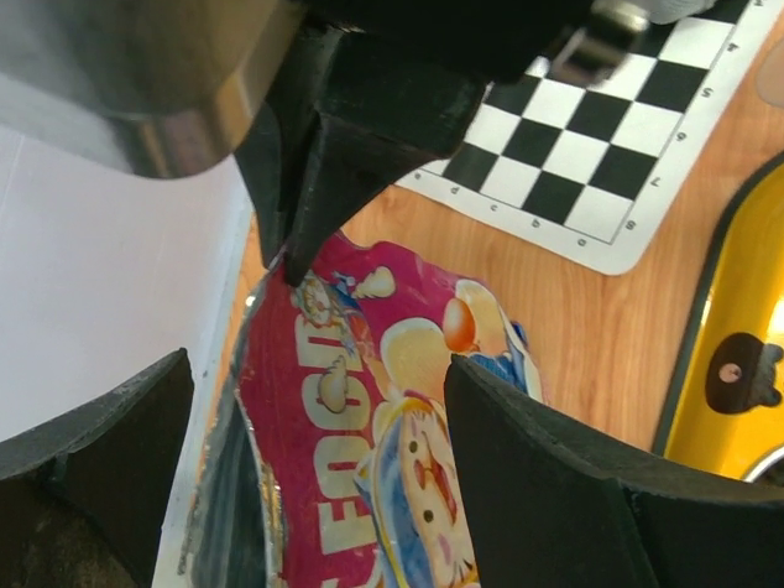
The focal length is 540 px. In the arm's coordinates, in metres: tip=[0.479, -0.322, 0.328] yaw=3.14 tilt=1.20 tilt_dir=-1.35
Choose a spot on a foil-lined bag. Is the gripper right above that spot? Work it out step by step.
Foil-lined bag: at (330, 504)
Spot straight below the gripper: (424, 384)
Error right in the picture ≈ -0.011 m
Error up in the picture ≈ -0.042 m
Picture right, in the arm's axes = (cos(yaw), sin(yaw)) = (cos(3.14), sin(3.14)) = (-1.000, 0.002)
Picture up, in the arm's axes = (-sin(yaw), cos(yaw)) = (-0.002, -1.000)
Move = error right · picture right + error up · picture up = -0.011 · (-1.000, 0.002) + (-0.042) · (-0.002, -1.000) = (0.011, 0.042) m
Target = tip + move = (0.479, -0.322) + (0.011, 0.042) = (0.490, -0.280) m
Distance to move = √(0.011² + 0.042²) = 0.043 m
Lined up (within 0.02 m)? 0.043 ≥ 0.02, so no
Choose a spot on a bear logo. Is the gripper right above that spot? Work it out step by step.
Bear logo: at (741, 370)
Spot straight below the gripper: (424, 384)
Error right in the picture ≈ 0.139 m
Error up in the picture ≈ 0.016 m
Picture right, in the arm's axes = (cos(yaw), sin(yaw)) = (cos(3.14), sin(3.14)) = (-1.000, 0.002)
Picture up, in the arm's axes = (-sin(yaw), cos(yaw)) = (-0.002, -1.000)
Move = error right · picture right + error up · picture up = 0.139 · (-1.000, 0.002) + 0.016 · (-0.002, -1.000) = (-0.139, -0.016) m
Target = tip + move = (0.479, -0.322) + (-0.139, -0.016) = (0.340, -0.338) m
Distance to move = √((-0.139)² + (-0.016)²) = 0.140 m
Lined up (within 0.02 m)? 0.140 ≥ 0.02, so no
